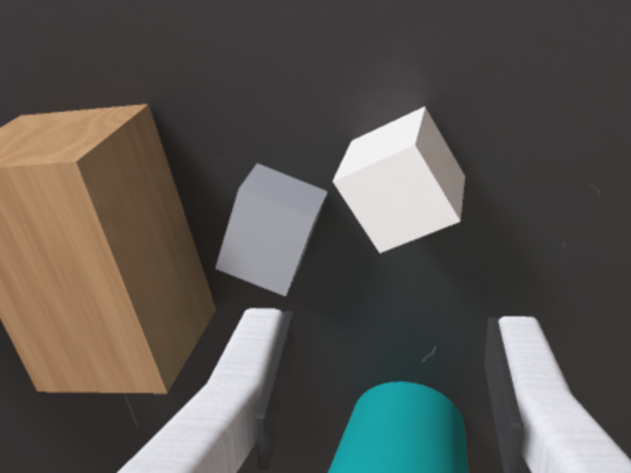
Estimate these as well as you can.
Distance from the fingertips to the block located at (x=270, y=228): 10.4 cm.
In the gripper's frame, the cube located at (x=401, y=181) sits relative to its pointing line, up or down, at 0.6 cm up.
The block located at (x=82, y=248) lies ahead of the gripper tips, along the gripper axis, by 7.1 cm.
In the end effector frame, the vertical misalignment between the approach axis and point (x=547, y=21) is 5.3 cm up.
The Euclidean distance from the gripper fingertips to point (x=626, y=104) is 12.0 cm.
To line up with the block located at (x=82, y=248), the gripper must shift left.
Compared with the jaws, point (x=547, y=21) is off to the right.
